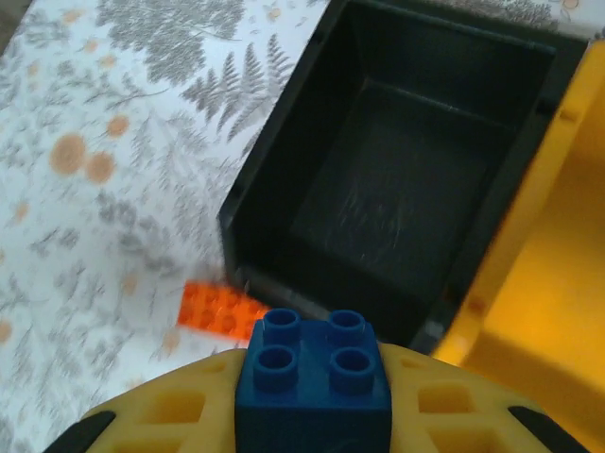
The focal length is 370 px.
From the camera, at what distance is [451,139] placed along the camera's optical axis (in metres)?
0.237

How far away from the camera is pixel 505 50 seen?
0.557 feet

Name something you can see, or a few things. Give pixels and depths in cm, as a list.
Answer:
- black container (397, 198): 24.1 cm
- blue lego (314, 392): 6.8 cm

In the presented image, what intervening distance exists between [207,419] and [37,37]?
0.449 metres

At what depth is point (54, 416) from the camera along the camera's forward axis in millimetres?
287

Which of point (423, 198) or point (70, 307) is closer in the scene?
point (423, 198)

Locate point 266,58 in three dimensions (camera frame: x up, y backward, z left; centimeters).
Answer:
(13.1, -28.7, 3.1)

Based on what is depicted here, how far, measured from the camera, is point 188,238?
11.04 inches

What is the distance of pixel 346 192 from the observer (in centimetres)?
25.0

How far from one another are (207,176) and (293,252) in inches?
3.65

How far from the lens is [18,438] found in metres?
0.293

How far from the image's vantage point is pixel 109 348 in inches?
11.17

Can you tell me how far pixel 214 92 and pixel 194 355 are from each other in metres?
0.203

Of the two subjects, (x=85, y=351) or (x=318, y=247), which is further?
(x=85, y=351)

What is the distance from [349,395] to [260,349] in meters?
0.020

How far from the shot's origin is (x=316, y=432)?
0.213 ft

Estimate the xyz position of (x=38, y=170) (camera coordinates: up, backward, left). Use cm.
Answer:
(5.1, -33.4, 24.4)

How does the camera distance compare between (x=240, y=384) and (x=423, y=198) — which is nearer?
(x=240, y=384)
